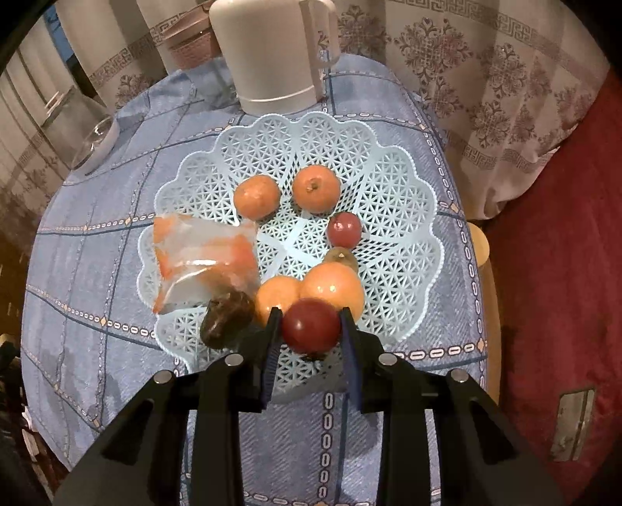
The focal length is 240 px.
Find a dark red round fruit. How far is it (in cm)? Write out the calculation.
Pixel: (311, 325)
Edges: (306, 355), (315, 299)
Apparent size = sqrt((315 - 306)^2 + (355 - 299)^2) = 57 px
Real size ≈ 2.7 cm
Depth = focal length * real size / apparent size = 240 * 2.7 / 57 = 11.4 cm
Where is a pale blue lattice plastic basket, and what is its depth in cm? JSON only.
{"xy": [400, 202], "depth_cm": 16.4}
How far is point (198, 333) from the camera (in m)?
0.146
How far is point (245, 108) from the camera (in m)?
0.283
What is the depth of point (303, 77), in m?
0.239
